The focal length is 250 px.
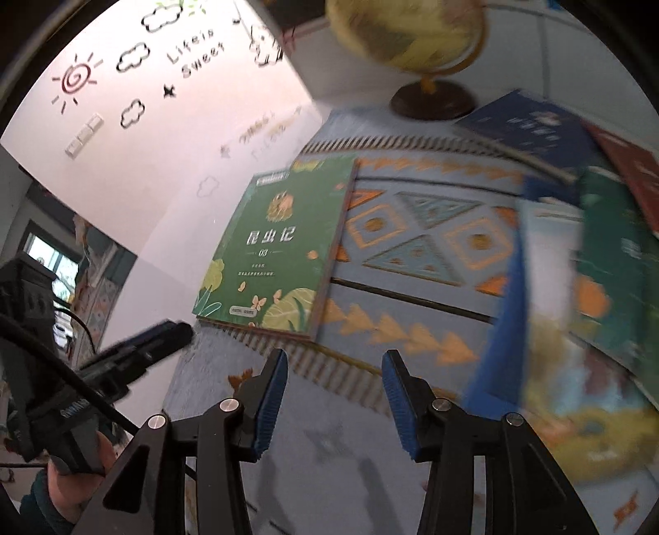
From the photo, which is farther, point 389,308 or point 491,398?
point 389,308

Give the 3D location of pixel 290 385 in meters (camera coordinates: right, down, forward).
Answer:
(-0.034, 0.077, 0.196)

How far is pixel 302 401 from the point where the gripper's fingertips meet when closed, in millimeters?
79

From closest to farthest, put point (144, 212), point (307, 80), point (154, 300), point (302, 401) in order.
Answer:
point (302, 401) < point (154, 300) < point (307, 80) < point (144, 212)

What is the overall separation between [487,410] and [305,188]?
0.934ft

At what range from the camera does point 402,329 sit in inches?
7.05

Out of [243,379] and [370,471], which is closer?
[370,471]

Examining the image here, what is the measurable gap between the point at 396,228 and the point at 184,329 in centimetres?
18.8

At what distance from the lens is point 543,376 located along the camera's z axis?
113 millimetres

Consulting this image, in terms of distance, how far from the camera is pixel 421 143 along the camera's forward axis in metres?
0.254

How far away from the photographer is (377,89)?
368 mm

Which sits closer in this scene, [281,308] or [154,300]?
[281,308]

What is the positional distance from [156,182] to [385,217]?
1430mm

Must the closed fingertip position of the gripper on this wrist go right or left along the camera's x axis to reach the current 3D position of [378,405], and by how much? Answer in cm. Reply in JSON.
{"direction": "right", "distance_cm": 3.1}

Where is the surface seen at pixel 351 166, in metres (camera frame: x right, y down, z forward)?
(0.022, -0.145, 0.270)

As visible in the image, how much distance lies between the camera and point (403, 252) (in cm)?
20.5

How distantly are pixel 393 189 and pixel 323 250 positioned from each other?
0.317 feet

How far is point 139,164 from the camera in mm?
942

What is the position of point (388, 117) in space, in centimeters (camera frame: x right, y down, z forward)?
(8.2, -25.6, 30.4)

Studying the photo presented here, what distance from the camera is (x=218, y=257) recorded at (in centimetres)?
29.0

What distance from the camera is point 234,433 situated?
66 millimetres

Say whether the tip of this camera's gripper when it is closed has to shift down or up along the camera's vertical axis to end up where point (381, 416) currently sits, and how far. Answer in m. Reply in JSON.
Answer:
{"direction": "down", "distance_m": 0.050}

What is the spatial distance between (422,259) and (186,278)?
1.052ft

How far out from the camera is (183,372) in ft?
0.838

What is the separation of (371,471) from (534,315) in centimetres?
15.4

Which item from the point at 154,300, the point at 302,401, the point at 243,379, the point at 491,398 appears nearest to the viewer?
the point at 491,398

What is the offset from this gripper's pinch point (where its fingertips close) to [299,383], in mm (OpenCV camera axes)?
(-28, 37, 65)
